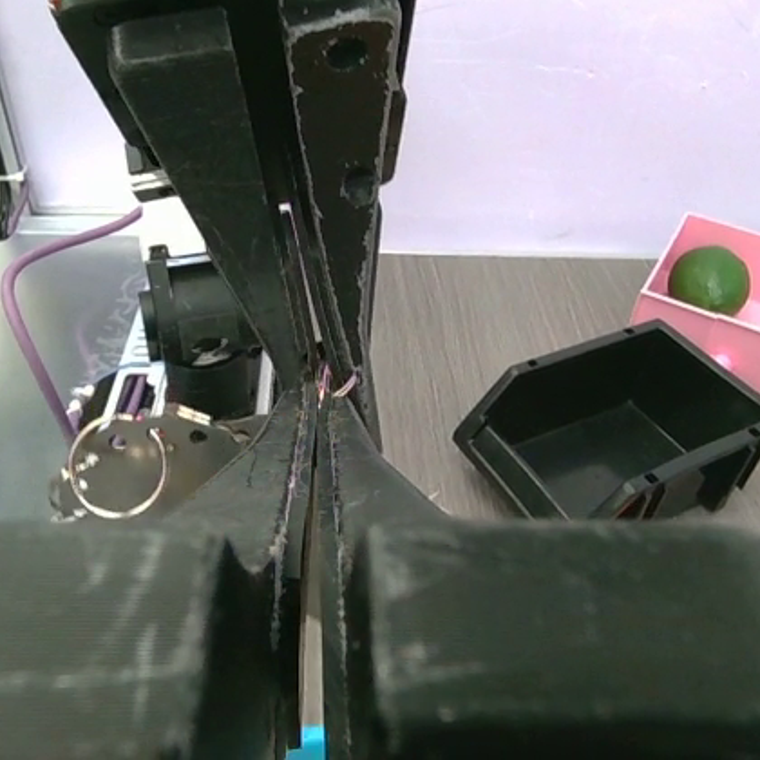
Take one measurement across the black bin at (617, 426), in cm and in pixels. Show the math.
Physical size ≈ 16.3 cm
Edges: (526, 364), (713, 509)
Apparent size = √((713 − 526)² + (509 − 364)²) = 237 px
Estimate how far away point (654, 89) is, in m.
0.702
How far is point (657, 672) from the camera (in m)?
0.030
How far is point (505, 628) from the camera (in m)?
0.032
